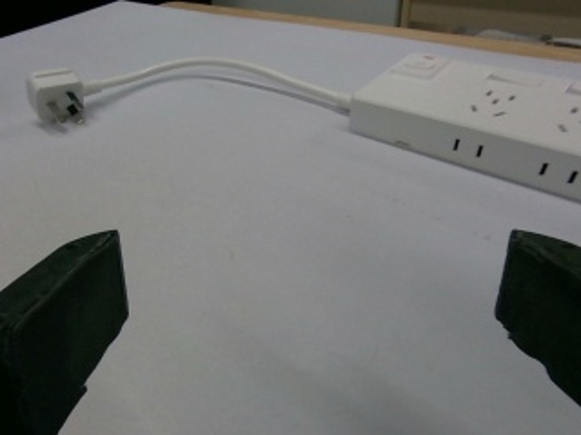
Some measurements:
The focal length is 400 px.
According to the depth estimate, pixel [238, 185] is 0.224 m from the camera.
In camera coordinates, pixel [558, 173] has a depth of 0.198 m.
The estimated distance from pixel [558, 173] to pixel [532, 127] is 0.027 m.
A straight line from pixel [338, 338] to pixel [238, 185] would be 0.109 m long.
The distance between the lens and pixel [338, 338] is 0.149 m.
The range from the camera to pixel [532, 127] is 0.207 m.
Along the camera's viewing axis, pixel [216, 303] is 0.163 m out.
